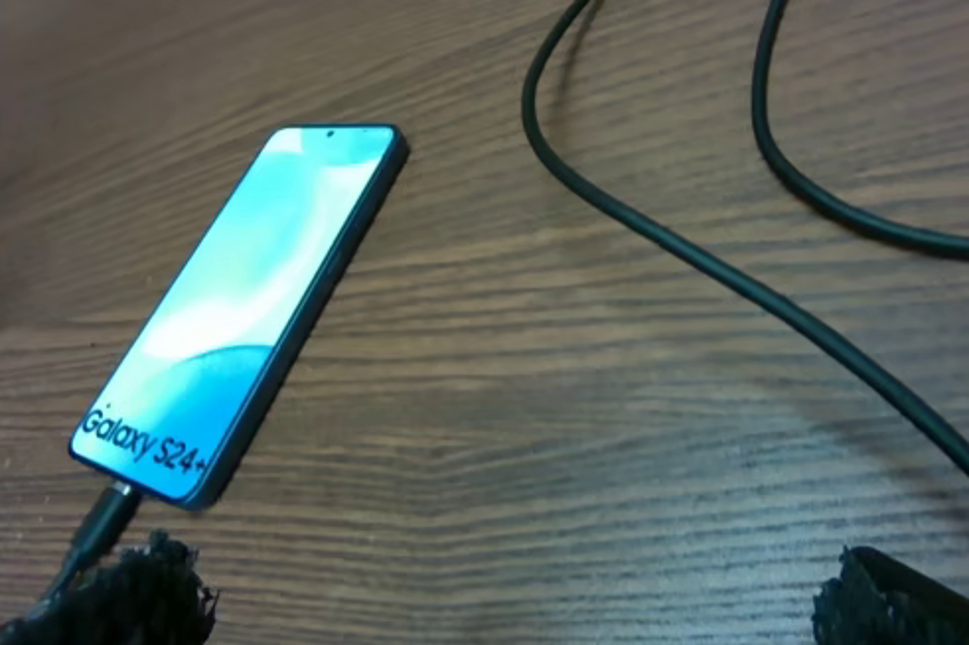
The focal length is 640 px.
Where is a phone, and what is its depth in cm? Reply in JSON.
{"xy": [166, 427], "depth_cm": 21.4}
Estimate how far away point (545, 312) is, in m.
0.19
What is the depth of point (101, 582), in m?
0.08
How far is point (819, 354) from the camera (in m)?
0.16
